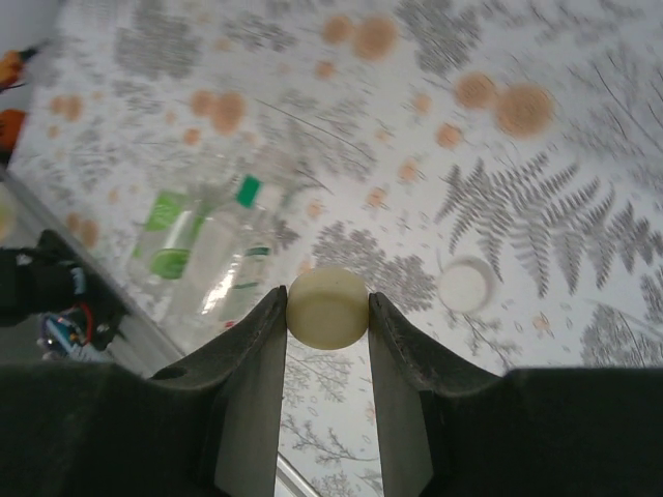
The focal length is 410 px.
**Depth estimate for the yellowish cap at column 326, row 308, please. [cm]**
14.0cm

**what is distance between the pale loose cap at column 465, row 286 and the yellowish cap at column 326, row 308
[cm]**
21.2cm

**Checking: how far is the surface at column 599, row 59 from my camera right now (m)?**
0.286m

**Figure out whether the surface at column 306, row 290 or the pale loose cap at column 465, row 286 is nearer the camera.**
the surface at column 306, row 290

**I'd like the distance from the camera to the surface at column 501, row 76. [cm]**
31.5cm

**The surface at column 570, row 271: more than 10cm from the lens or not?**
yep

